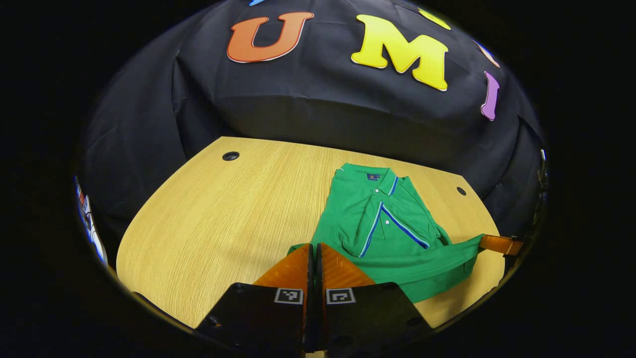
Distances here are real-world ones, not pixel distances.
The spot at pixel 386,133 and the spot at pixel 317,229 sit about 402 millimetres from each other.
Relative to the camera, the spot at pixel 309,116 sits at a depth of 445 millimetres.
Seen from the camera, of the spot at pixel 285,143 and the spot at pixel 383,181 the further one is the spot at pixel 285,143.
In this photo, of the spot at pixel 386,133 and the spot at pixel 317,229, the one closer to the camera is the spot at pixel 317,229.
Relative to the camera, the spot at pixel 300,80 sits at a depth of 371 millimetres.
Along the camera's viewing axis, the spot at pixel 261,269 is 188 millimetres out.
